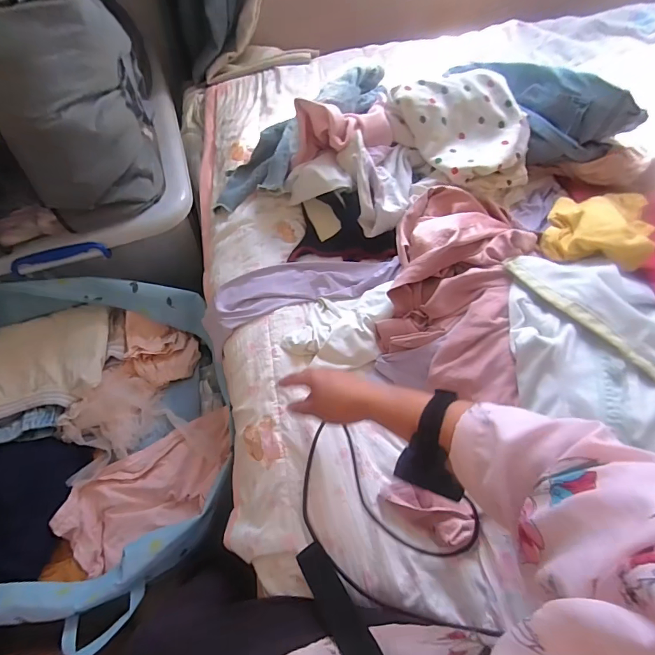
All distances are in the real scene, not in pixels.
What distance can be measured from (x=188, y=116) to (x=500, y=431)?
105.2 cm

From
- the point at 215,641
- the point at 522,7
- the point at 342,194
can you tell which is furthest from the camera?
the point at 522,7

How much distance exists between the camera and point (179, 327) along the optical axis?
90.3cm

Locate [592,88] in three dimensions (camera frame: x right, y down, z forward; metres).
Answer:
(0.440, -0.397, 0.682)

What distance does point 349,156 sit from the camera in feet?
2.318

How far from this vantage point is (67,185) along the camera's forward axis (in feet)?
2.246

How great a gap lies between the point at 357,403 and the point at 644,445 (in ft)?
1.074

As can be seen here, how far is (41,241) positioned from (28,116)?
0.273 meters

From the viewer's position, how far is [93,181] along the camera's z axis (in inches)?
28.42

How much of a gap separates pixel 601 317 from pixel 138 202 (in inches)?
32.44

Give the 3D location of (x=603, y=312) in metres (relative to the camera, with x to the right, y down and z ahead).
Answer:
(0.347, -0.019, 0.518)

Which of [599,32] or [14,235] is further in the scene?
[599,32]

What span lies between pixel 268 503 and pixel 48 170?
24.05 inches

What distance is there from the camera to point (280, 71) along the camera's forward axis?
0.999m

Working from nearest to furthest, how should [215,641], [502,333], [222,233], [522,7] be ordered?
1. [215,641]
2. [502,333]
3. [222,233]
4. [522,7]

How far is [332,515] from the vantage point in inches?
20.47

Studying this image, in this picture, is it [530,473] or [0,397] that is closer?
[530,473]

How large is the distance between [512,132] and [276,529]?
72.9 centimetres

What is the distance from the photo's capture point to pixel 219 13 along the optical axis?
0.955 m

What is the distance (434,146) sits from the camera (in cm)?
72.7

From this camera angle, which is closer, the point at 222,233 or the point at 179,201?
the point at 222,233

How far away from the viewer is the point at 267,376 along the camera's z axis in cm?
60.2

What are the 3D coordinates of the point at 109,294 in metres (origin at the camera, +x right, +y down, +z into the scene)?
(-0.454, -0.070, 0.858)
